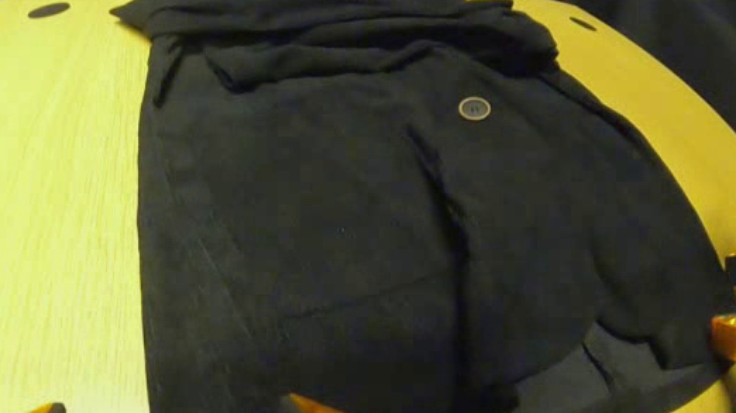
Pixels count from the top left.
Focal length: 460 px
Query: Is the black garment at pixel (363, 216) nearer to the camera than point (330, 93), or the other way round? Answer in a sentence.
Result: Between the black garment at pixel (363, 216) and point (330, 93), the nearer to the camera turns out to be the black garment at pixel (363, 216).
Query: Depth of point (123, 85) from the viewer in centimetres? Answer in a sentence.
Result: From where the picture was taken, point (123, 85) is about 26.6 cm away.
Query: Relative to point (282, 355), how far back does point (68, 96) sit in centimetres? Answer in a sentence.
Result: Point (68, 96) sits deeper in the scene than point (282, 355), by 9.8 cm.
